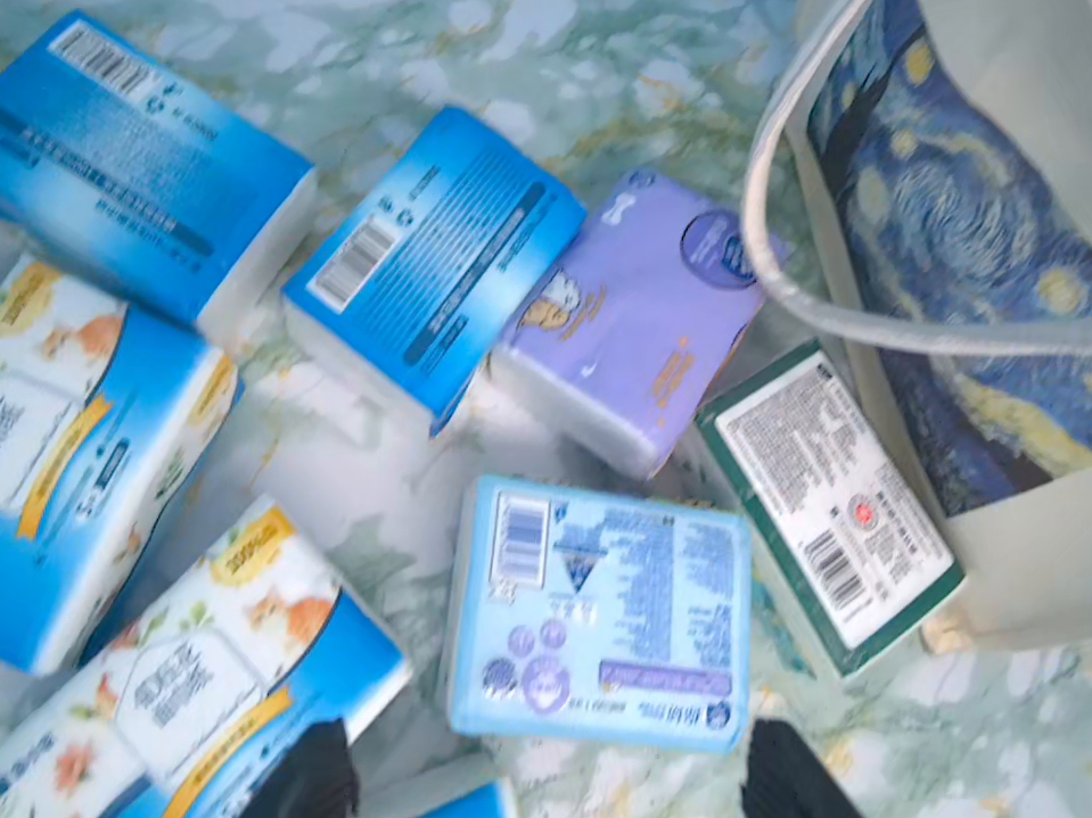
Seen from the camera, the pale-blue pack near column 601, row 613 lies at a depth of 34 cm.
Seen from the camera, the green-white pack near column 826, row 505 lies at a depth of 39 cm.
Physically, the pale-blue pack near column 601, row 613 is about 14 cm in length.
